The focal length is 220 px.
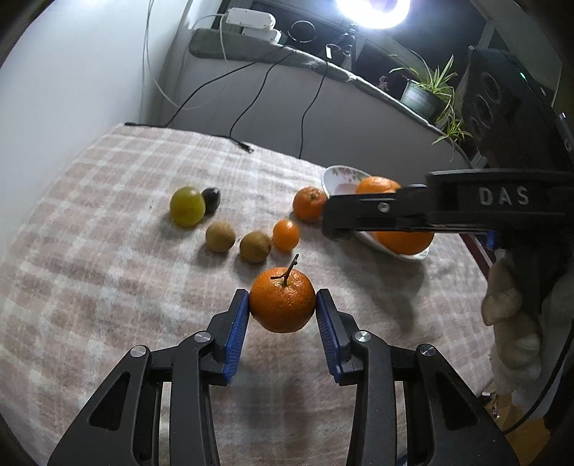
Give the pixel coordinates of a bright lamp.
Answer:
(373, 11)

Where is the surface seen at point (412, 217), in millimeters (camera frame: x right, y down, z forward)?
(54, -9, 81)

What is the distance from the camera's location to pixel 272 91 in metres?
0.48

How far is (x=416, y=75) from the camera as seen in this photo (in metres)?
0.51

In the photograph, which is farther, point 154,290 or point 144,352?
point 154,290

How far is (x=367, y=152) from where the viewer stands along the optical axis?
2.074 feet

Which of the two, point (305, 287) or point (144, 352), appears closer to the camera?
point (144, 352)

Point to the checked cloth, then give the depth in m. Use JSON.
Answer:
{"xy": [107, 251], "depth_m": 0.133}

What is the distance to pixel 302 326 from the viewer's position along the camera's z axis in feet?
0.38

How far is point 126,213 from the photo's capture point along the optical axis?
16.5 centimetres

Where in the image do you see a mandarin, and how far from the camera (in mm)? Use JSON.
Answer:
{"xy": [282, 308], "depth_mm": 109}

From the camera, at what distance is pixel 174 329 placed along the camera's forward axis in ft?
0.40

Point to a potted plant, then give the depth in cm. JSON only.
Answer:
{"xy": [426, 93], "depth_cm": 50.7}

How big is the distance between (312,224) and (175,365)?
0.687 ft

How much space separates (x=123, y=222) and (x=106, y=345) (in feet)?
0.35

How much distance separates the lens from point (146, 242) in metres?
0.15

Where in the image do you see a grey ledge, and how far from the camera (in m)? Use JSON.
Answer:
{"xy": [320, 69], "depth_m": 0.435}

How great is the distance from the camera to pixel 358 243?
0.26m

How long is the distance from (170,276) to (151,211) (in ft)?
0.24

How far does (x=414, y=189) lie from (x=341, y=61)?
1.39 m

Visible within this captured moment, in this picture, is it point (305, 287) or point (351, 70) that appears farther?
point (351, 70)

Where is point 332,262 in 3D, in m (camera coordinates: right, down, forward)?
(0.049, 0.025, 0.218)
